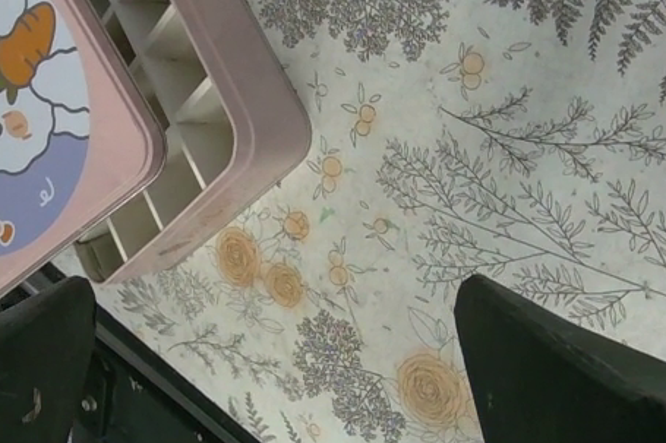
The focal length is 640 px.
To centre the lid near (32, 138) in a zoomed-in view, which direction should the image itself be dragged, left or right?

right

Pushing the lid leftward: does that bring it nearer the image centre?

no

